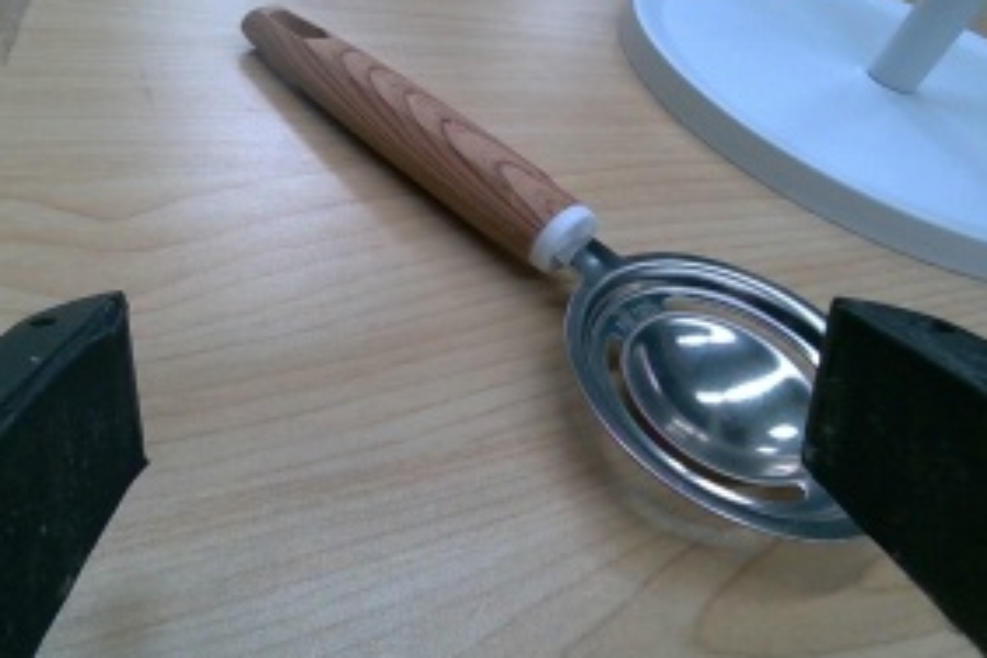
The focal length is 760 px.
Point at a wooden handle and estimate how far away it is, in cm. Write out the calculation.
Position in the image: (453, 159)
Edges: (393, 160), (436, 100)
Span in the image = sqrt((436 - 393)^2 + (160 - 100)^2) = 74 px
Actual span: about 1.9 cm
Distance from the camera = focal length * actual span / span in the image = 760 * 1.9 / 74 = 19.5 cm
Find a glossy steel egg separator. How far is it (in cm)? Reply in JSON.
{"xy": [691, 337], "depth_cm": 15.9}
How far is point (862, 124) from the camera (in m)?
0.257
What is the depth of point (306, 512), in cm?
12.8
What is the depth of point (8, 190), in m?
0.166
